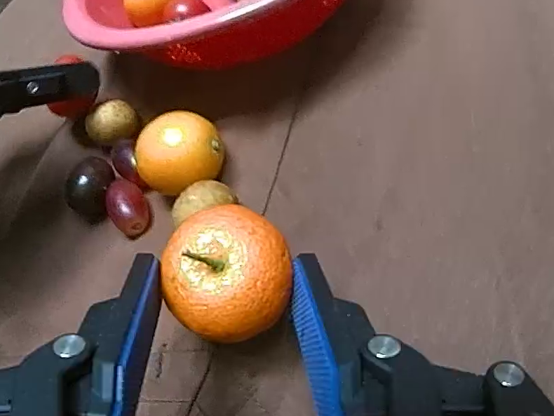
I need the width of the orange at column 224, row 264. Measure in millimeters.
~36 mm

